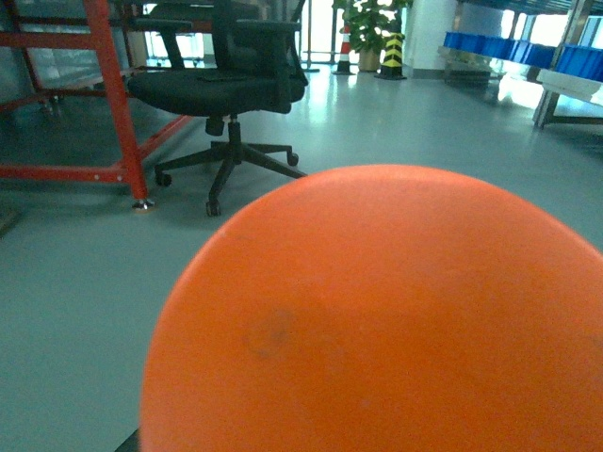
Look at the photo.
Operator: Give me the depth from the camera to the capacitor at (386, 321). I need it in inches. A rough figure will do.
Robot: about 3 inches
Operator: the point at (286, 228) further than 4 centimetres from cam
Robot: yes
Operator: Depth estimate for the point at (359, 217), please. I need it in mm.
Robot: about 88 millimetres
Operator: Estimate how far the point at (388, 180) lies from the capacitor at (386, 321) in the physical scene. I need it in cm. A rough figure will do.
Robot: about 4 centimetres
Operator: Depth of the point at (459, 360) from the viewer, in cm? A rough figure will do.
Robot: about 7 centimetres
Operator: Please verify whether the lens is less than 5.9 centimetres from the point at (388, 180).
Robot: no
